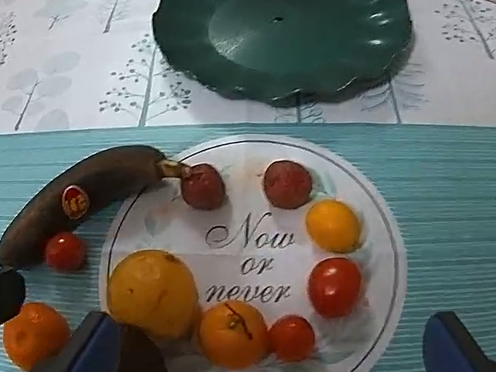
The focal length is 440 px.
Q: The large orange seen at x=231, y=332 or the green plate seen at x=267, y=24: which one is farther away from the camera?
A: the green plate
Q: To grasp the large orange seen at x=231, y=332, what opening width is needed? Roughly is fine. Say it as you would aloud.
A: thirty-eight millimetres
